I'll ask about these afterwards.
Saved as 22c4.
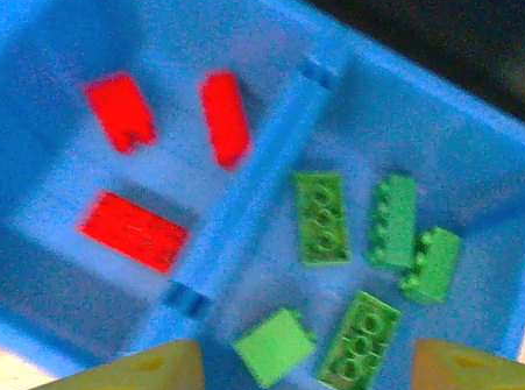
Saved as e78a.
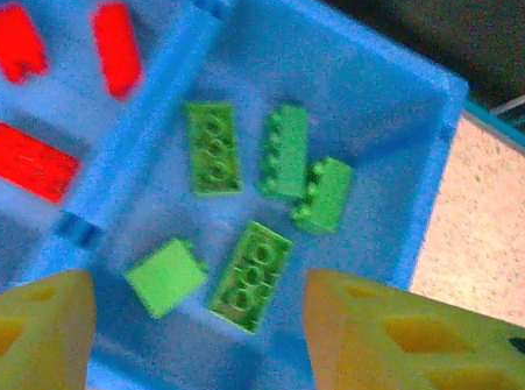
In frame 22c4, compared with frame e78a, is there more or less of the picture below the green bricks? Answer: Less.
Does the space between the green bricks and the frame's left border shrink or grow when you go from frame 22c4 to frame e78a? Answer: Shrink.
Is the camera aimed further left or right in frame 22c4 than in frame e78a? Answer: Left.
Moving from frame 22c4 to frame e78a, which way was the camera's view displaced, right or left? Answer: Right.
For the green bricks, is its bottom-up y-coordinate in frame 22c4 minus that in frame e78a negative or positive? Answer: Negative.
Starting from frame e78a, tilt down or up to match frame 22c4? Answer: Up.
